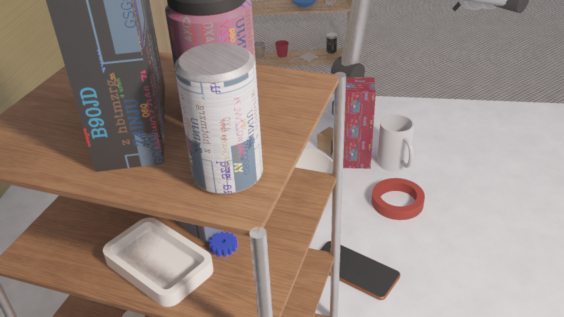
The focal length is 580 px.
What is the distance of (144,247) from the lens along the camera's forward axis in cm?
68.2

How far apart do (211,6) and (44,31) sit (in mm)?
1028

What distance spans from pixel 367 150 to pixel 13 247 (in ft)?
2.56

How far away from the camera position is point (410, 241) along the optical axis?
1.11m

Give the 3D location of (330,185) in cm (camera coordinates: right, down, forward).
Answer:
(6.5, 3.6, 76.6)

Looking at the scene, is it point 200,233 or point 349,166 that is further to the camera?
point 349,166

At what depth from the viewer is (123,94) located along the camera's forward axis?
51.0 cm

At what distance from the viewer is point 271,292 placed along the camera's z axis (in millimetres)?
625

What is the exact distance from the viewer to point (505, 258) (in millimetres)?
1067

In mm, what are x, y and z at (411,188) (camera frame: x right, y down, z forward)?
(272, 63, 1209)

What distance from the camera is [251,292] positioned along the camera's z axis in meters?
0.63

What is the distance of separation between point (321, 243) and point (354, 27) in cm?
53.2

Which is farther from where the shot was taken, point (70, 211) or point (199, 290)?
point (70, 211)

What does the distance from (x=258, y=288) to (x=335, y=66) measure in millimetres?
969

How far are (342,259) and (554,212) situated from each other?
45.7 centimetres

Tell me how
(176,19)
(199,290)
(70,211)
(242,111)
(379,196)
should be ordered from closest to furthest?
(242,111) → (176,19) → (199,290) → (70,211) → (379,196)

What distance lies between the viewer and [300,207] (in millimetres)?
734

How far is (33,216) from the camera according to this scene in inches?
47.74

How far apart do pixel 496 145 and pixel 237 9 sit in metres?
0.98

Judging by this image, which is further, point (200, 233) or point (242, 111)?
point (200, 233)

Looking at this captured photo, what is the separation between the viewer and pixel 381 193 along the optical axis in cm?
121.9

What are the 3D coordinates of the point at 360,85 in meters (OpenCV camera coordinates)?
(0.166, -0.154, 1.205)

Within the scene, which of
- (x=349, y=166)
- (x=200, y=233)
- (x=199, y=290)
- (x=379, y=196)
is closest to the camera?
(x=199, y=290)
